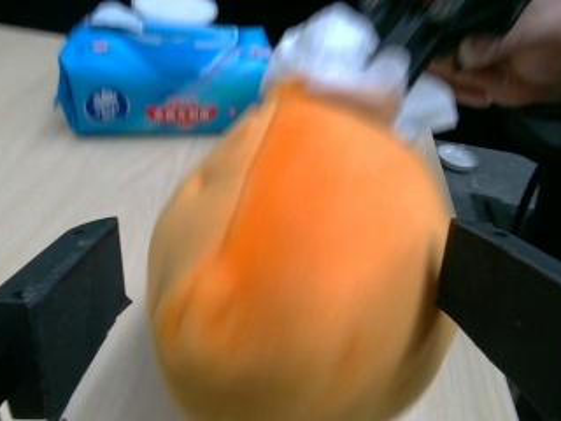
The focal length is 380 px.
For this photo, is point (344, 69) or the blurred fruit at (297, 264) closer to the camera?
the blurred fruit at (297, 264)
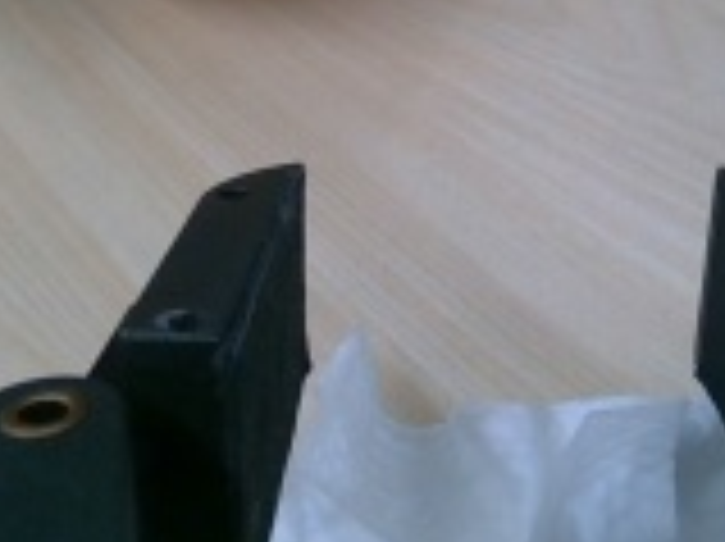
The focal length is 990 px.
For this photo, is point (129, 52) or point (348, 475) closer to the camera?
point (348, 475)
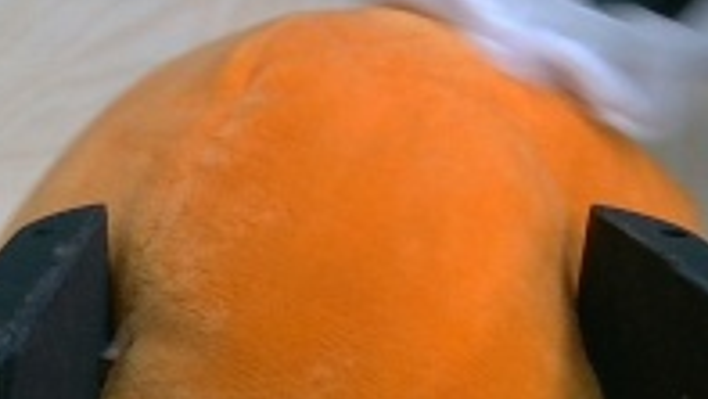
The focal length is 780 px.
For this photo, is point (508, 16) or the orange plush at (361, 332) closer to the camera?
the orange plush at (361, 332)
